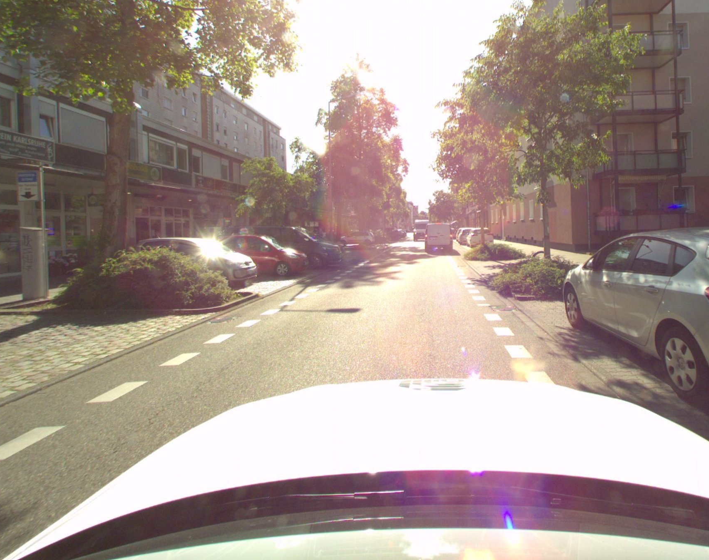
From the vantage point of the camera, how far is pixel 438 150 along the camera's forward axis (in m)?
16.8

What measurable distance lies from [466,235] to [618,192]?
1615 cm

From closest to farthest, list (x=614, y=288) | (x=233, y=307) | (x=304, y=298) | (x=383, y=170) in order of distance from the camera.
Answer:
(x=614, y=288), (x=233, y=307), (x=304, y=298), (x=383, y=170)

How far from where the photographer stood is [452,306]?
7.86 m

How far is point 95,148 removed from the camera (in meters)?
18.5

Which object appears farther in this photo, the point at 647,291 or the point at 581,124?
the point at 581,124

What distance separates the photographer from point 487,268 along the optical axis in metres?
14.9

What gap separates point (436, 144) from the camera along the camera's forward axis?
63.6 ft

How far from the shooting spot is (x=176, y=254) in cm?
1089

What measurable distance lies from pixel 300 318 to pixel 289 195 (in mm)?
14826

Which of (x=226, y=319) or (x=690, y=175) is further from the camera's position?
(x=690, y=175)

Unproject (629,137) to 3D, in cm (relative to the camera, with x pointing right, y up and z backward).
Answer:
(1419, 717, -1794)

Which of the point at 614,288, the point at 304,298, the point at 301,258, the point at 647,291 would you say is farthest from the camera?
the point at 301,258

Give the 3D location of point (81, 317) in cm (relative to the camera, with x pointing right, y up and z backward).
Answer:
(-519, -64, -913)

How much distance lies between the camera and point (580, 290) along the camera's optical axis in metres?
5.33

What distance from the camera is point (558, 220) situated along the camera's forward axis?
2086 cm

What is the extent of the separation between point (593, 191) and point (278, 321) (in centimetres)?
1750

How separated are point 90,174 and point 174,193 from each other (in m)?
3.58

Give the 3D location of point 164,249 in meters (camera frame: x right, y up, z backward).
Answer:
(-4.39, 0.79, -10.51)

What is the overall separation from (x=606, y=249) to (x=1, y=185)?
18.0m

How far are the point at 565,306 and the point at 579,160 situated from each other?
14.1ft

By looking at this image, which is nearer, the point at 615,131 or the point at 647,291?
the point at 647,291

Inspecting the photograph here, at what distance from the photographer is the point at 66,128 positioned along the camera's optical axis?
56.1 ft
